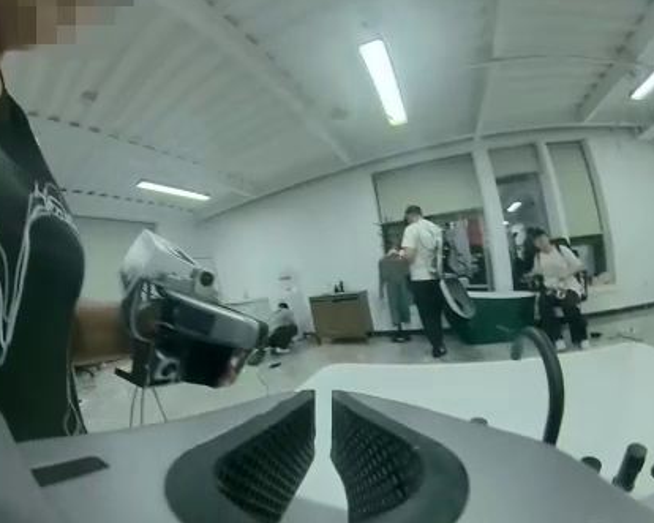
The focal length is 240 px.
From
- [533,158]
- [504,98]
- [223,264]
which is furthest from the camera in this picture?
[223,264]

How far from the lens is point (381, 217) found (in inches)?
133.53

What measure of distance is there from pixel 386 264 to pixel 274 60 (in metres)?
2.547

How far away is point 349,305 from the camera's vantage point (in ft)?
10.264

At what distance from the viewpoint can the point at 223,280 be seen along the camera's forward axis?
456.2 cm

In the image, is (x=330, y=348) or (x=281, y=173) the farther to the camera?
(x=281, y=173)

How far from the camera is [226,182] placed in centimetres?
340.7

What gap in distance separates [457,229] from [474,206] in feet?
1.326

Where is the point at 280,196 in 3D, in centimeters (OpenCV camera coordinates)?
(-79.7, -111.4, 398.3)

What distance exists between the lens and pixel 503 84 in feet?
5.886

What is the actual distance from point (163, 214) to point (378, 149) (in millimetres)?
4030

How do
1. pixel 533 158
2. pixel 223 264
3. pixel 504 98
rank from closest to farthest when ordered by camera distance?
pixel 504 98
pixel 533 158
pixel 223 264

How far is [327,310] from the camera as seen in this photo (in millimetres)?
3219

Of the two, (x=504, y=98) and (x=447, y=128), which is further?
(x=447, y=128)

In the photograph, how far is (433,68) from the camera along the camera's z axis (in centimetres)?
174.7

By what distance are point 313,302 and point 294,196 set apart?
1.788 metres

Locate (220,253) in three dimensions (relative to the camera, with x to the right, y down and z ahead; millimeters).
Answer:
(-2152, -173, 4578)

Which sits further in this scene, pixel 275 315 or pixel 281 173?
pixel 281 173

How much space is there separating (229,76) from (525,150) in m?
3.647

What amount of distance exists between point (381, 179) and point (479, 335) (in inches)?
97.17

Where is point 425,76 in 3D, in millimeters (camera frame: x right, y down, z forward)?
(920, -1763, 1851)

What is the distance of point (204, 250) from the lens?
4.746 metres

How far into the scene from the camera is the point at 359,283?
136.45 inches
